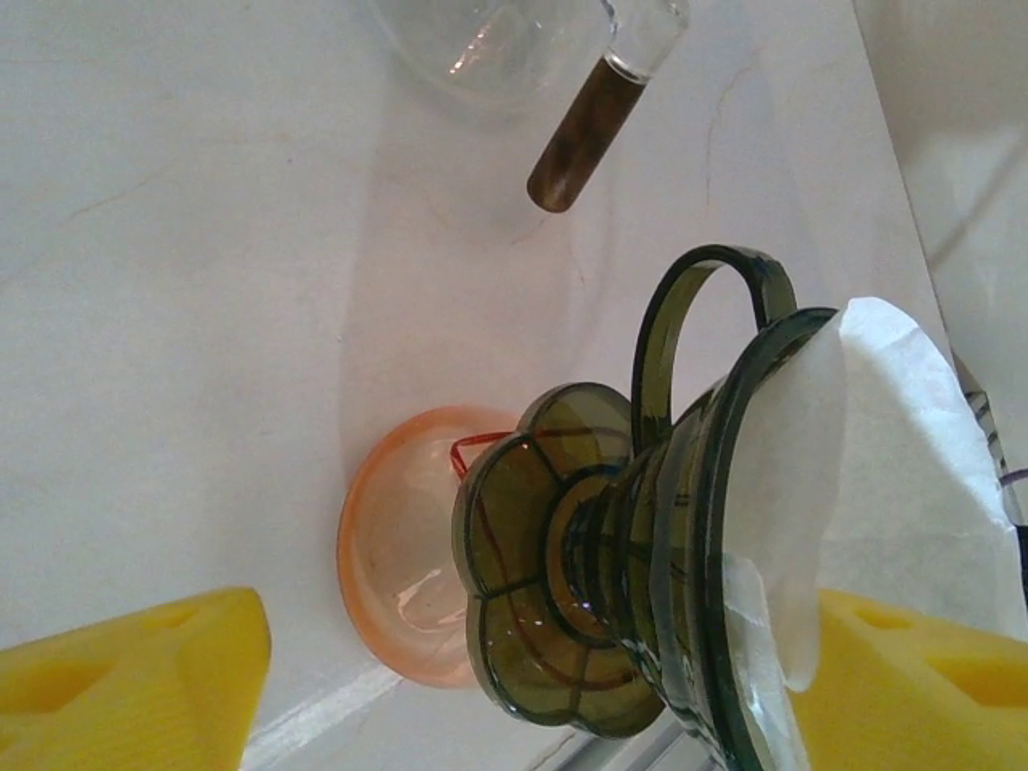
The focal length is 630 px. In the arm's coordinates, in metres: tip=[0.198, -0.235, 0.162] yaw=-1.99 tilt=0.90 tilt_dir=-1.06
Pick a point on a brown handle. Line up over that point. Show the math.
Brown handle: at (579, 145)
Where the gripper would land: (256, 574)
Offset right in the image ~ 0.088 m
Offset up in the image ~ 0.158 m
Image right, in the arm's axes = (cos(yaw), sin(yaw)) = (cos(-1.99), sin(-1.99)) = (-0.407, -0.913)
Image up, in the arm's axes = (-sin(yaw), cos(yaw)) = (0.913, -0.407)
Move = offset right * image right + offset up * image up = 0.088 * (-0.407, -0.913) + 0.158 * (0.913, -0.407) = (0.108, -0.145) m
Target = tip + move = (0.198, -0.235) + (0.108, -0.145) = (0.306, -0.380) m
Distance to move = sqrt(0.108**2 + (-0.145)**2) = 0.181 m
Already lined up (within 0.02 m)? 0.181 >= 0.02, so no
